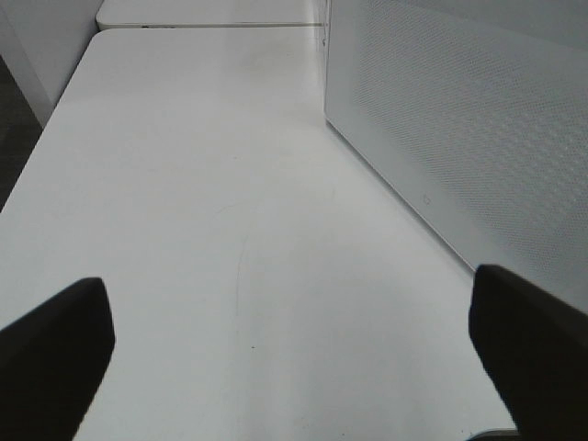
Seen from the camera, of the spot at pixel [233, 360] and the spot at pixel [68, 199] the further one is the spot at pixel [68, 199].
The spot at pixel [518, 163] is at a depth of 0.32 m.
The spot at pixel [422, 303] lies at roughly 0.39 m from the camera.
The depth of the spot at pixel [58, 425] is 0.10 m.
The spot at pixel [45, 358] is at a depth of 0.09 m.
In this image, the depth of the spot at pixel [435, 297] is roughly 0.40 m.
